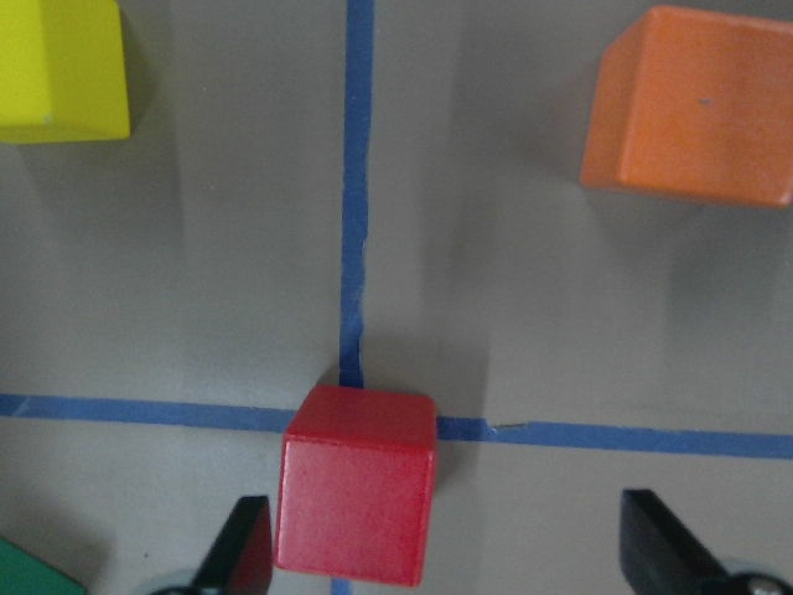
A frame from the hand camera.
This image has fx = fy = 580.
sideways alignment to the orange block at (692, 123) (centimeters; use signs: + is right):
7.0
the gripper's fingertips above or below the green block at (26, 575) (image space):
above
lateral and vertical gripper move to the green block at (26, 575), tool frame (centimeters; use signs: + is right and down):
-17.1, 7.0
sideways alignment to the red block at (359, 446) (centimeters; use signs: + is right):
-2.4
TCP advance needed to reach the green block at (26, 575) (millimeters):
75
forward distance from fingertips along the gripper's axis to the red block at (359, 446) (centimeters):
2.4
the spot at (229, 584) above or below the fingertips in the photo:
below
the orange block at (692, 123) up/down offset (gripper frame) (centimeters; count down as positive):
-10.5
